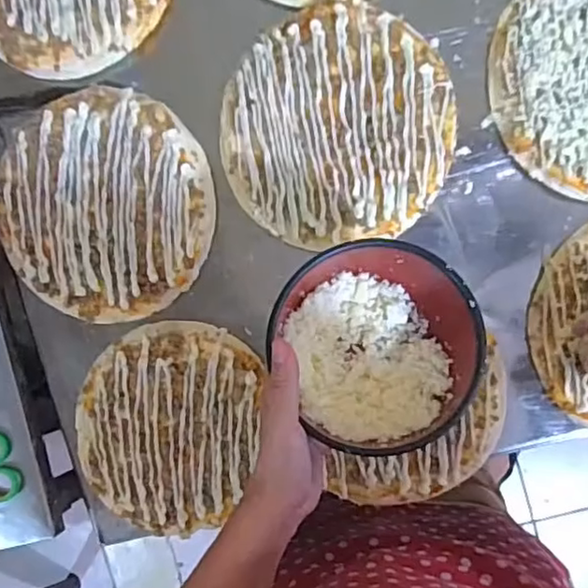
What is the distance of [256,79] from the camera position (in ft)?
1.90

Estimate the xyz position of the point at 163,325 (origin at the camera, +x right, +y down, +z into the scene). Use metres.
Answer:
(-0.123, 0.035, 0.582)

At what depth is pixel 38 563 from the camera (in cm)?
150.7

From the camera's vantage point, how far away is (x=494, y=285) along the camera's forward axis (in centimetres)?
58.4

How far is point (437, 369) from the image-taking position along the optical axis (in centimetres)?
45.8

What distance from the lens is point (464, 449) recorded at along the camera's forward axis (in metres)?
0.54

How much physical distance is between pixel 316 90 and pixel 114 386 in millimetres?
319

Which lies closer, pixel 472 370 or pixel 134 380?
pixel 472 370

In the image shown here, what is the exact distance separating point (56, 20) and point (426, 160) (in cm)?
34.8

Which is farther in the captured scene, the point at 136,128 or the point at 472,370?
the point at 136,128

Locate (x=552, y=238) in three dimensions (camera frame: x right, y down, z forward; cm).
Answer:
(22.7, -4.1, 57.3)

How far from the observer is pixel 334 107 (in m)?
0.58

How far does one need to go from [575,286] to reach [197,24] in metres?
0.46

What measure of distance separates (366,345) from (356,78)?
243 mm

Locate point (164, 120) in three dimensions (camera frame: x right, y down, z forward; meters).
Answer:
(-0.115, -0.145, 0.582)

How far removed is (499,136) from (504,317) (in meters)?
0.16

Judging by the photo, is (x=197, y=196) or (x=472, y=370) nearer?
(x=472, y=370)

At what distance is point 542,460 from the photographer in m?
1.25

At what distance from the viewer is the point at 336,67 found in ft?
1.91

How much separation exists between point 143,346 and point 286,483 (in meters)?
0.24

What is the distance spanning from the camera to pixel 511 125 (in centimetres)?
57.6
